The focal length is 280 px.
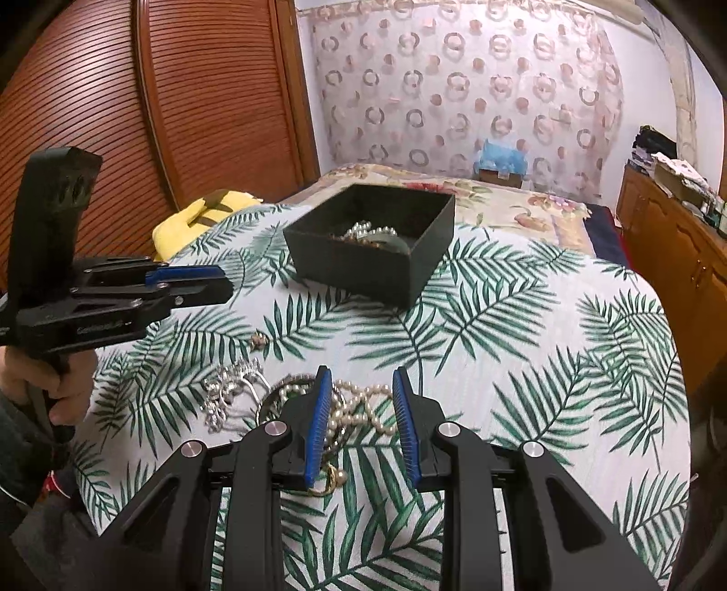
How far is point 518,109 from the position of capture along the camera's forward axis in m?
1.326

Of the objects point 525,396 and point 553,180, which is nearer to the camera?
point 525,396

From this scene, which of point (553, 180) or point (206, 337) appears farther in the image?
point (553, 180)

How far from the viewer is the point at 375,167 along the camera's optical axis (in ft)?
4.534

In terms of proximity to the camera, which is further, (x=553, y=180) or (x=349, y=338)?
(x=553, y=180)

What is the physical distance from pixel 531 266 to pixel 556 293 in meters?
0.045

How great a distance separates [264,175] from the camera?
1121 mm

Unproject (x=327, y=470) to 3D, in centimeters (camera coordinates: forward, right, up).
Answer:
(14.3, -2.0, -9.6)

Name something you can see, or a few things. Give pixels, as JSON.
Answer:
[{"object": "doors", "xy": [182, 91]}, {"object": "pearl strand", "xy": [364, 409]}]

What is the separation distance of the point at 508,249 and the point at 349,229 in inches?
7.52

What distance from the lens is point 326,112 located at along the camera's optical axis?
1891mm

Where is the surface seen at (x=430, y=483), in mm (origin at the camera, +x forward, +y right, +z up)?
(64, 19, -48)

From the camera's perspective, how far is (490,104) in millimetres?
1396

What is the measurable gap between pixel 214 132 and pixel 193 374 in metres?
1.017

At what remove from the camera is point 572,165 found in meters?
1.345

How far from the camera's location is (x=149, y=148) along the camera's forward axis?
2.020ft

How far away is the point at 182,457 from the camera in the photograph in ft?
0.183

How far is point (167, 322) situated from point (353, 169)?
4.406 feet
